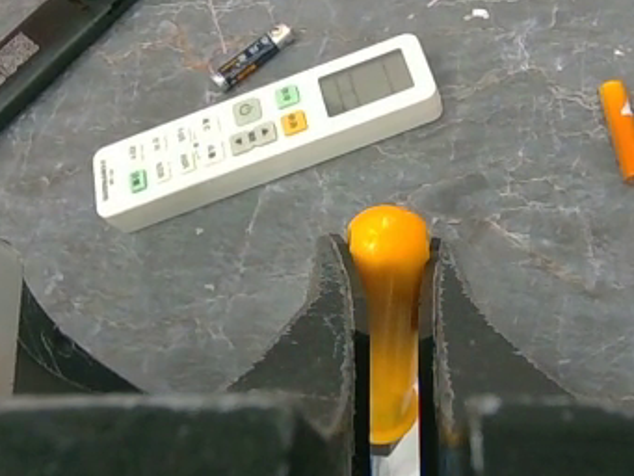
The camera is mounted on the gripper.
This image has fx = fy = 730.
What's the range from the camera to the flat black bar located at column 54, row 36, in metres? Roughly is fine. The camera is 0.37 m from the flat black bar located at column 54, row 36.
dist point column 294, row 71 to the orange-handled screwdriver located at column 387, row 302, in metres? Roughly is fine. My estimate is 0.22 m.
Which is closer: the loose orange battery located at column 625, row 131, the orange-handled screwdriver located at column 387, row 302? The orange-handled screwdriver is in front.
